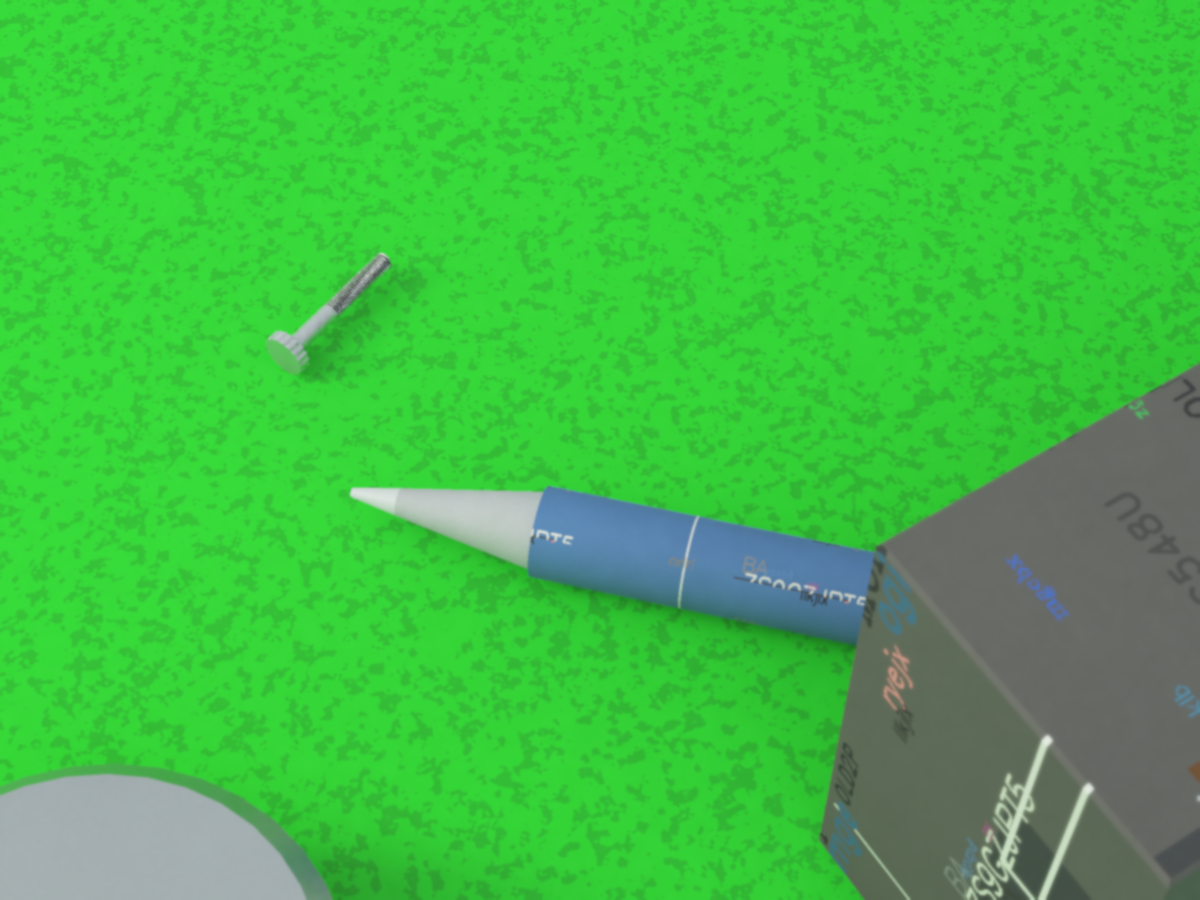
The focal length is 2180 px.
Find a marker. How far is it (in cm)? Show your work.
Pixel: (652, 554)
Edges: (599, 591), (617, 500)
Apparent span = sqrt((617 - 599)^2 + (591 - 500)^2) = 93 px
Actual span ≈ 1.7 cm
Distance = focal length * actual span / apparent span = 2180 * 1.7 / 93 = 39.8 cm
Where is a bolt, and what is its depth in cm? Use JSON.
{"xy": [297, 343], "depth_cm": 44.1}
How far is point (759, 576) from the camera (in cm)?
40.0
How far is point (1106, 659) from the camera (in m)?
0.30
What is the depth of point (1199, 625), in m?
0.30
